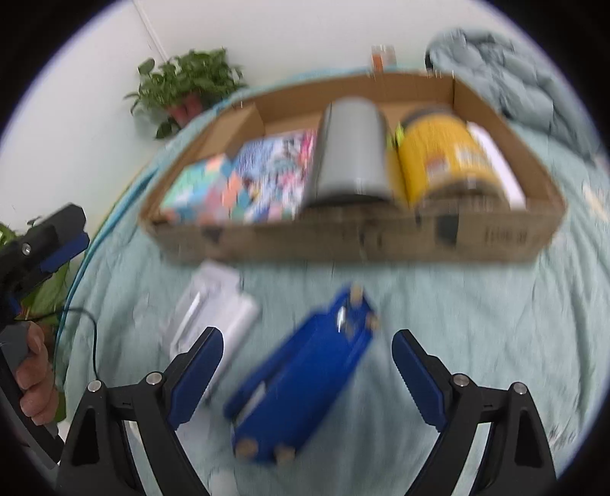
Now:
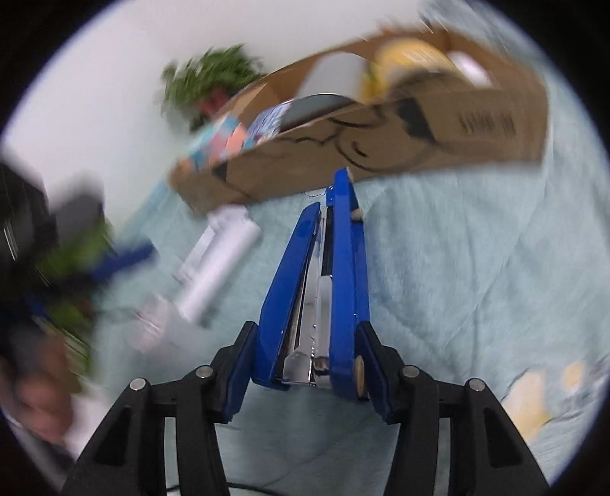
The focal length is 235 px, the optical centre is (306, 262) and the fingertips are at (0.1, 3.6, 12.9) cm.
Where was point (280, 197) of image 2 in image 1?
[278, 264]
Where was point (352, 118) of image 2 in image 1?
[388, 221]
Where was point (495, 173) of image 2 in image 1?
[498, 273]
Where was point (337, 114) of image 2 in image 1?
[375, 217]
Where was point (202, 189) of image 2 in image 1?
[184, 242]
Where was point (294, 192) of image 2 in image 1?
[295, 259]
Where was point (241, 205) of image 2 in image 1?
[230, 265]
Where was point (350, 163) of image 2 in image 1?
[367, 249]
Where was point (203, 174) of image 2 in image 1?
[190, 229]
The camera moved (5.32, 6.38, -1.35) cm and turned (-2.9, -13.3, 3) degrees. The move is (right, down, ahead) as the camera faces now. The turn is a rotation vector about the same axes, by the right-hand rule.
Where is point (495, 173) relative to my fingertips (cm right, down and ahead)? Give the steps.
Match in image 1: (498, 273)
Lens distortion: too large to triangulate
Depth by eye ≈ 12.5 cm
Right of the camera ≈ 14.4 cm
Down from the camera ≈ -6.8 cm
From the fingertips = (right, down, depth) − fingertips = (14.4, -6.8, 12.5) − (0.1, 3.6, 12.9) = (14.3, -10.4, -0.4) cm
Is that point where the fingertips would close? no
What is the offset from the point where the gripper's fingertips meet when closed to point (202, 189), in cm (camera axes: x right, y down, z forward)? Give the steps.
Match in image 1: (184, 242)
Lens distortion: too large to triangulate
Depth by eye ≈ 23.3 cm
Right of the camera ≈ -11.6 cm
Down from the camera ≈ -8.1 cm
From the fingertips = (right, down, depth) − fingertips = (-11.6, -8.1, 23.3) − (0.1, 3.6, 12.9) = (-11.7, -11.7, 10.4) cm
Is that point where the fingertips would close? no
